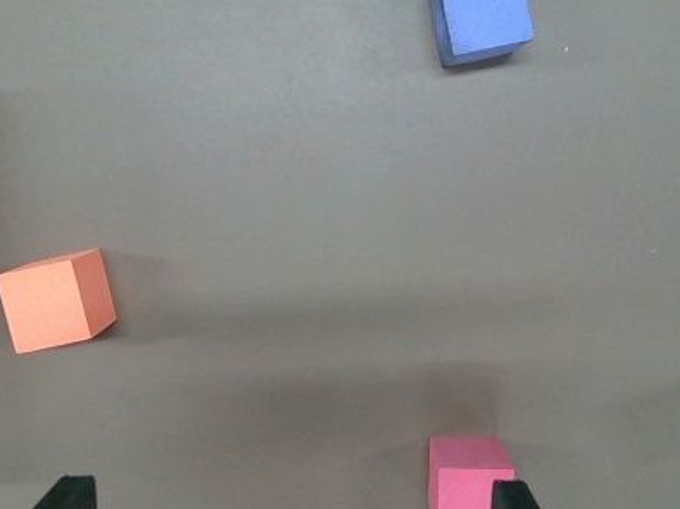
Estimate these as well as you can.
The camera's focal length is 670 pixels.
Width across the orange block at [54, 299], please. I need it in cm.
7.9 cm or so.
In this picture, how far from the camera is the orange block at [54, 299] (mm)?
Close to 496 mm.
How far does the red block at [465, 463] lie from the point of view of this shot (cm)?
The depth is 52.4 cm.
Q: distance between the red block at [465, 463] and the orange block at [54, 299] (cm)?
Roughly 33.8 cm.
